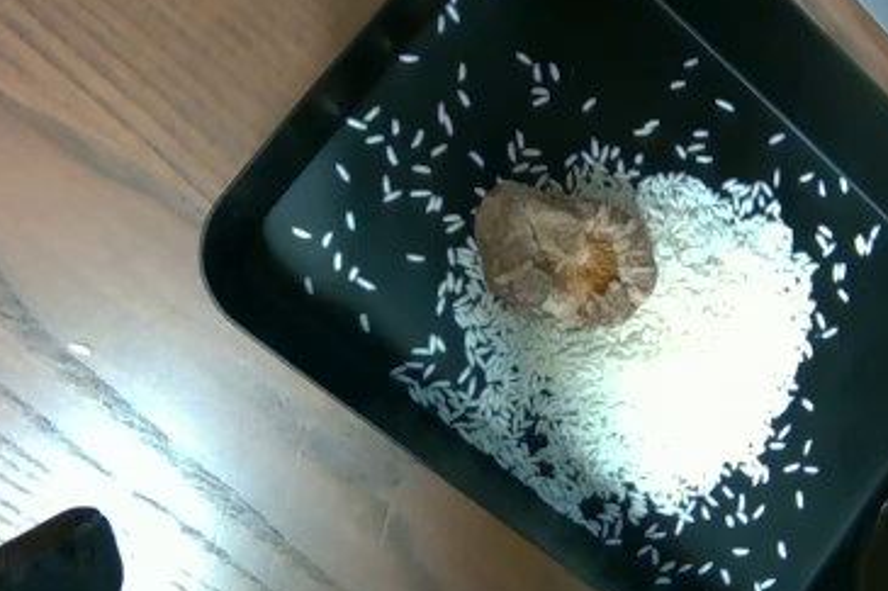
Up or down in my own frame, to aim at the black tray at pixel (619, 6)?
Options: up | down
up
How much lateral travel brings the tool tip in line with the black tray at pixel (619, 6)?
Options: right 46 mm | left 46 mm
right 46 mm
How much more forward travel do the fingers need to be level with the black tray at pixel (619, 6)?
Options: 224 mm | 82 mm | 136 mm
224 mm
